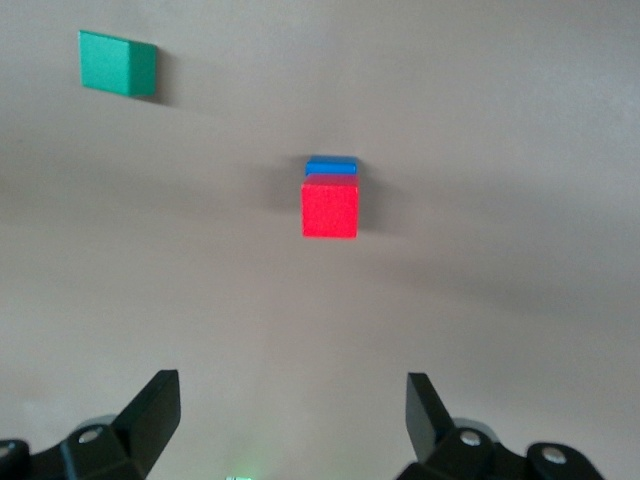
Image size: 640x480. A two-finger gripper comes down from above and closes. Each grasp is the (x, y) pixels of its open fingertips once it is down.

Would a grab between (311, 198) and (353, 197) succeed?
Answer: No

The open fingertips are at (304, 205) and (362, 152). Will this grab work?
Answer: No

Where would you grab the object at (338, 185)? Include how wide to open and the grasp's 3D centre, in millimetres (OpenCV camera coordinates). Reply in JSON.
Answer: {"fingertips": [[296, 197], [369, 198]], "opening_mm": 69, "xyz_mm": [9, -41, 365]}

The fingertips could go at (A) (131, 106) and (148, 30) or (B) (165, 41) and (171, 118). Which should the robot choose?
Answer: A

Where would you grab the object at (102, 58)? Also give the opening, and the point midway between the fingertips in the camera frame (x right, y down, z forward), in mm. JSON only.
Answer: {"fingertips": [[121, 102], [122, 25]], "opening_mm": 72, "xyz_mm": [-202, -177, 385]}

